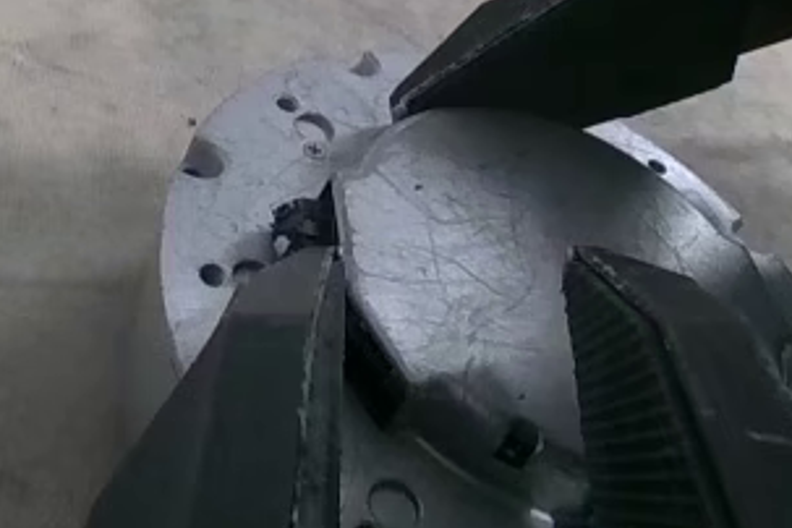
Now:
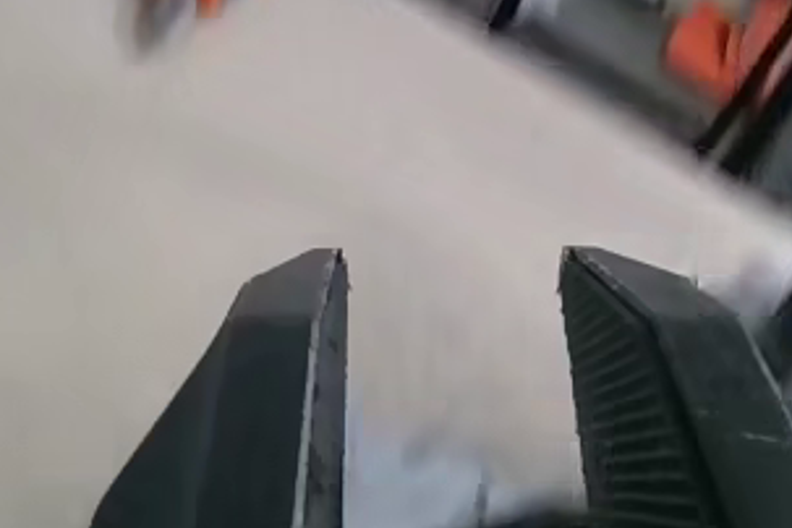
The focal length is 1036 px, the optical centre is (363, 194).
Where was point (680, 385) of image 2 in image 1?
on the gripper
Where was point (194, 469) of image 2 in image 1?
on the gripper
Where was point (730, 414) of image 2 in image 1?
on the gripper
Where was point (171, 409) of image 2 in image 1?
on the gripper
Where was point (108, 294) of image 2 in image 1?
out of view
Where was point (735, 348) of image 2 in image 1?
on the gripper
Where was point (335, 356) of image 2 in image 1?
on the gripper
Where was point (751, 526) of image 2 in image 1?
on the gripper
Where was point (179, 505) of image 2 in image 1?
on the gripper
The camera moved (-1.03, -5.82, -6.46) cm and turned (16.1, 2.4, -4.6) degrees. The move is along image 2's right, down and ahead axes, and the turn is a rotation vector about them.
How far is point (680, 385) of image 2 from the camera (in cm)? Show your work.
Match in image 1: it moves with the camera, so can't triangulate
Depth ≈ 7.1 cm
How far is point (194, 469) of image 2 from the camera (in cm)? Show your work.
Match in image 1: it moves with the camera, so can't triangulate
Depth ≈ 6.6 cm
